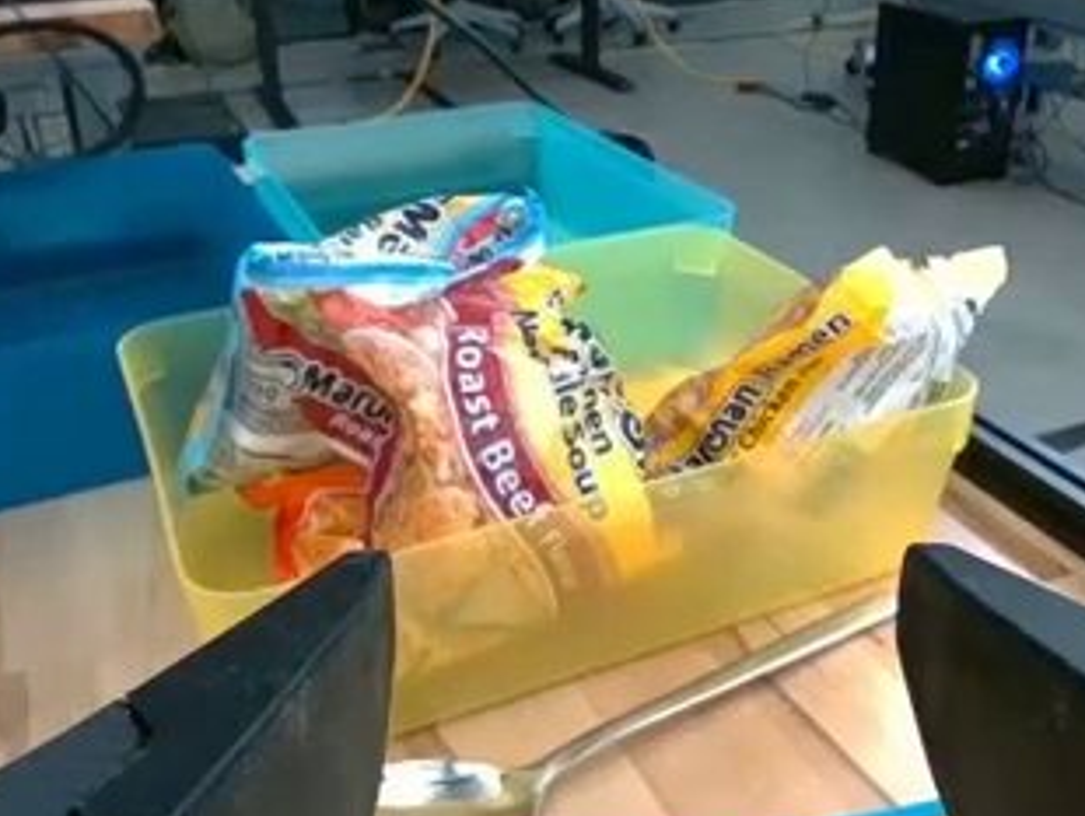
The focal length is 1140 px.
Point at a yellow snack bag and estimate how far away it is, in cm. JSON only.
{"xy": [855, 355], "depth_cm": 32.9}
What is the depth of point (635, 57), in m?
4.725
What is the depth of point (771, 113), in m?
4.012
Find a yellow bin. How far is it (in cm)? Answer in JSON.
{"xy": [792, 523], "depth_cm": 34.6}
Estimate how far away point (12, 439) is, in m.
0.421
